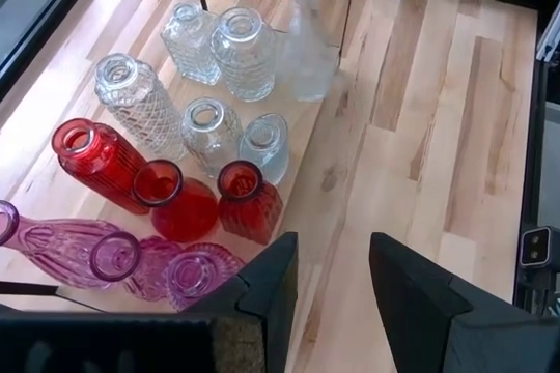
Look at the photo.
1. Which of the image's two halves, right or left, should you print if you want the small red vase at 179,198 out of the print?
Right
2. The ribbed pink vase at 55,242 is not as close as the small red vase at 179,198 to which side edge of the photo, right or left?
Right
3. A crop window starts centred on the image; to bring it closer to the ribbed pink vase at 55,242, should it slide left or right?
Left
